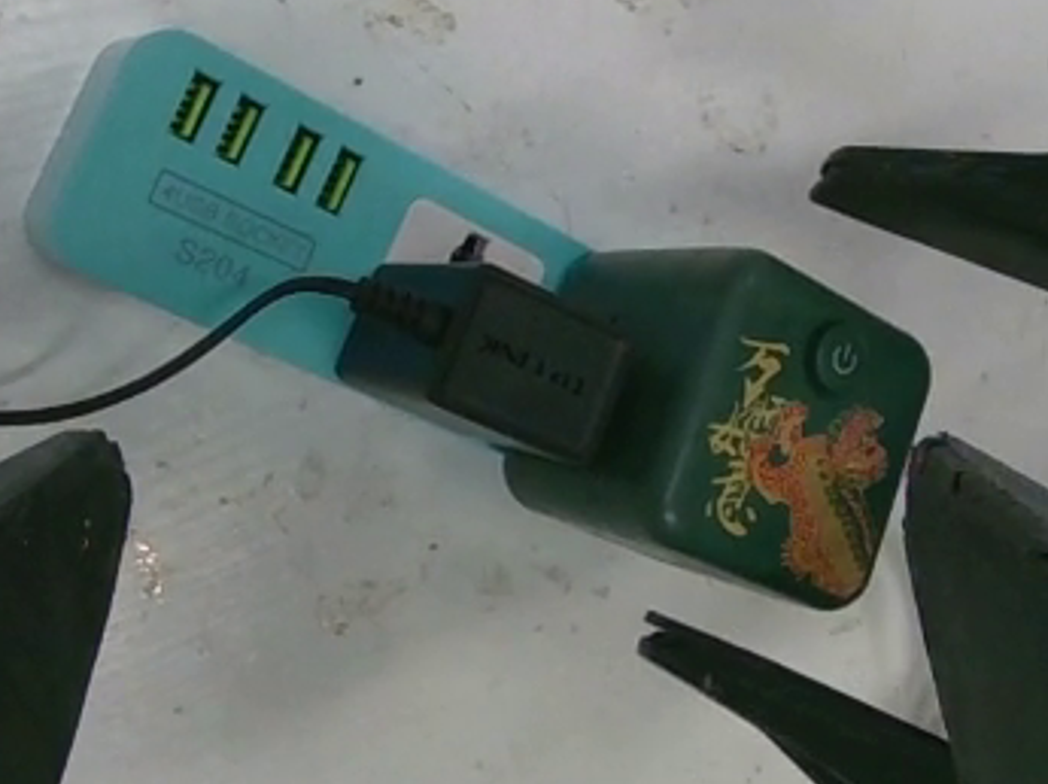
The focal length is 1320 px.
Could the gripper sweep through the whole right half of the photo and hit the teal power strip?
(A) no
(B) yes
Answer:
(A)
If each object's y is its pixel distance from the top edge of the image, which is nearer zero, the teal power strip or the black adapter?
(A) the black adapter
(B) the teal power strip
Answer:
(B)
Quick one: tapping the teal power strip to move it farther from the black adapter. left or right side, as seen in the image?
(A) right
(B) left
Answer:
(A)
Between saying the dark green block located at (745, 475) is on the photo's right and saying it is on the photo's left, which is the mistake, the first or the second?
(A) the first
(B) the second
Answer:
(B)
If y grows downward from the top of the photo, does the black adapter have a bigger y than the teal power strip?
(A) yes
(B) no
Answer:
(A)
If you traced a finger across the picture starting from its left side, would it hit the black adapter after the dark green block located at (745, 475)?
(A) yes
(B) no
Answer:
(B)
